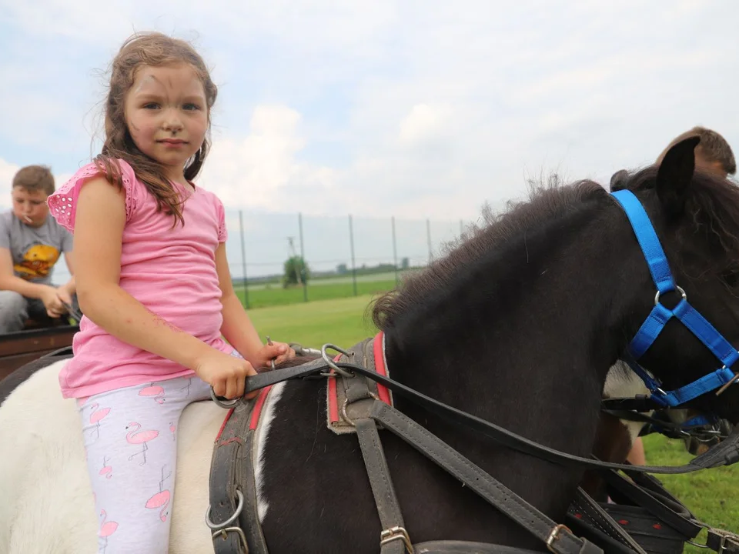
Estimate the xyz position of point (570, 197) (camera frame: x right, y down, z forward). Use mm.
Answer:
(646, -256, 1607)

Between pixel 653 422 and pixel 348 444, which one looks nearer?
pixel 348 444

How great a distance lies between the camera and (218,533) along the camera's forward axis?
1365 mm

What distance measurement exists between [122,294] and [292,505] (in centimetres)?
81

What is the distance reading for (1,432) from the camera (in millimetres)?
1892

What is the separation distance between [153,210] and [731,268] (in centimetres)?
181

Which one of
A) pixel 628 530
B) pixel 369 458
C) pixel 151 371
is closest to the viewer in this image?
pixel 369 458

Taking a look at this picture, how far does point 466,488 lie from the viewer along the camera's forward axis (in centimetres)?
139

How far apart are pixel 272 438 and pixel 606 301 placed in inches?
41.6

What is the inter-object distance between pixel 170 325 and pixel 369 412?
0.69 metres

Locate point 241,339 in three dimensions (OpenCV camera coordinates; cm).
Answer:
(-56, 27, 224)

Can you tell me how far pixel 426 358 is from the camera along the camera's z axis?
1543 millimetres

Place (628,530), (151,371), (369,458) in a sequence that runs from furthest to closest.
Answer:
(628,530) > (151,371) > (369,458)

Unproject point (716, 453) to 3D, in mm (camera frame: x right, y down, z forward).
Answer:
(1045, 533, 1488)

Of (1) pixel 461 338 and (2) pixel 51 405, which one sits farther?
(2) pixel 51 405

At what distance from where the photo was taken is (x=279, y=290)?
95.0 feet

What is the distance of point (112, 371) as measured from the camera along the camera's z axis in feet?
5.39

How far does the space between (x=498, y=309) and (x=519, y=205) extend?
39 cm

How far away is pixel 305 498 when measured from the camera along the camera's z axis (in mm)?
1384

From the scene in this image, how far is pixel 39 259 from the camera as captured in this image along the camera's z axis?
402 centimetres

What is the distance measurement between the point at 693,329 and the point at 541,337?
42 cm

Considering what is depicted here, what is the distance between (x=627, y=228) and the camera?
148 cm

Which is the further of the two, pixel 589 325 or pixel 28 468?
pixel 28 468
